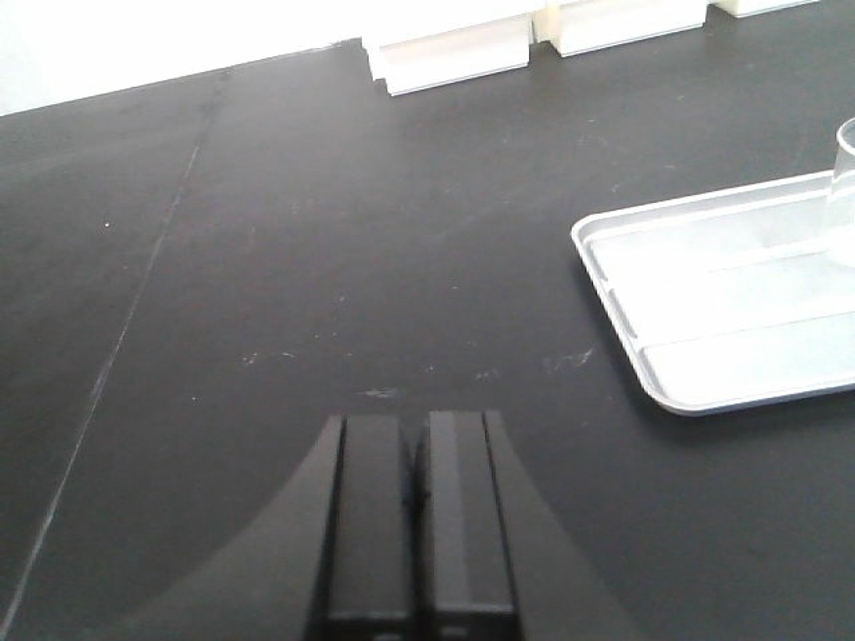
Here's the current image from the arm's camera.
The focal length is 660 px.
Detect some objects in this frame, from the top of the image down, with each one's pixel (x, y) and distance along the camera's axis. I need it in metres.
white storage bin: [424, 47], 0.569 m
silver metal tray: [719, 301], 0.310 m

